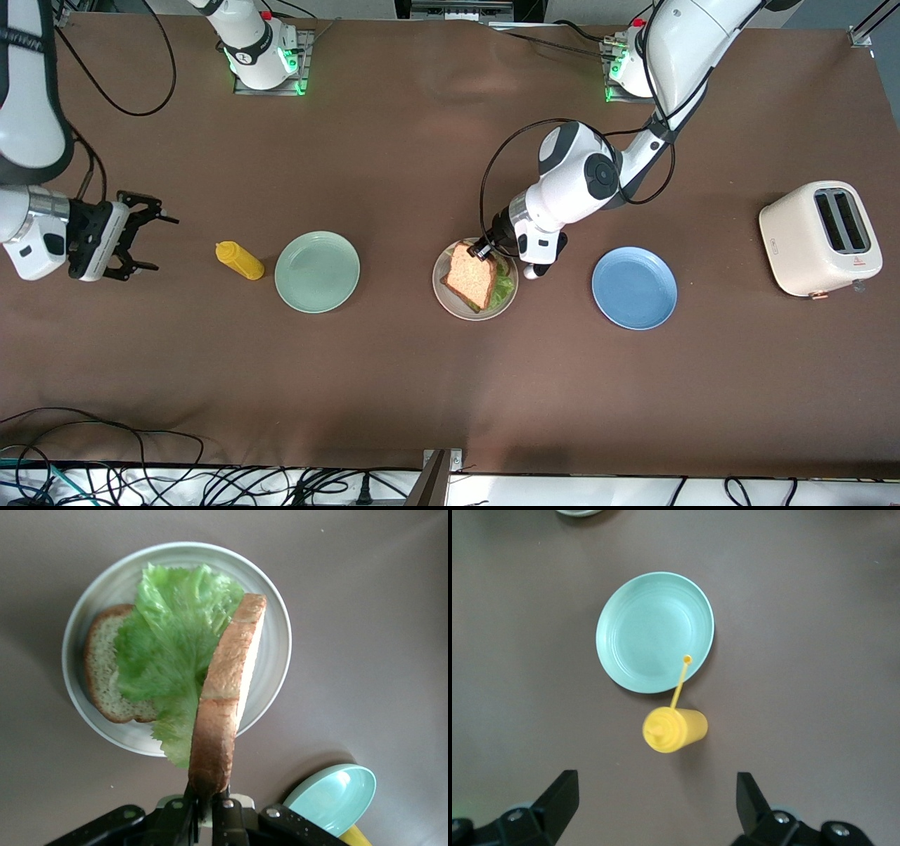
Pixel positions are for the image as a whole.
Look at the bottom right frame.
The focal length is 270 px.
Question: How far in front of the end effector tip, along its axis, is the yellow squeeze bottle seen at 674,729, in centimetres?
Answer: 10.7 centimetres

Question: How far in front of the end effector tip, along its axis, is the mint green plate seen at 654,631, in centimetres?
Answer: 29.9 centimetres

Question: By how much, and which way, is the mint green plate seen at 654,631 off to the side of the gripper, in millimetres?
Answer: left 24 millimetres

